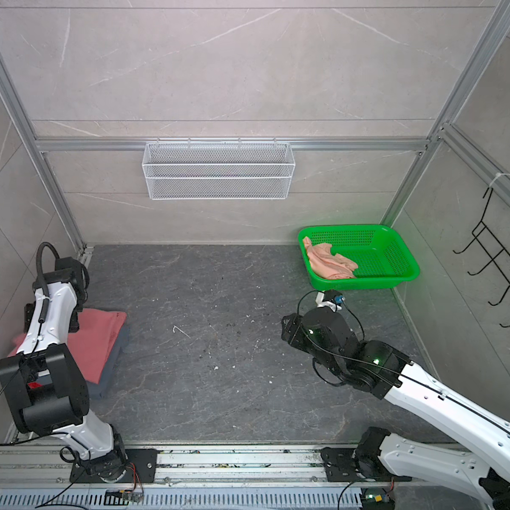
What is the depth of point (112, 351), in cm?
88.2
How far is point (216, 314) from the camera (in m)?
1.029
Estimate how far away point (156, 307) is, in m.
1.044
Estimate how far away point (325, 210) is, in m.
1.157
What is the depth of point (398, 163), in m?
1.005
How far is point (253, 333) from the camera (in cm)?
98.3
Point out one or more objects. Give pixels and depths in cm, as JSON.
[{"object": "green plastic laundry basket", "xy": [339, 257], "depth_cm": 115.4}]
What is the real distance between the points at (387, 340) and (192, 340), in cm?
61.0
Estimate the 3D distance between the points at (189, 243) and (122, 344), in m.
0.487
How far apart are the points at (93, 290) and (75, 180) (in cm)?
38.2
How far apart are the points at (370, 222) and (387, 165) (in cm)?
24.5
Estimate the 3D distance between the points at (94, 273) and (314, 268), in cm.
78.4
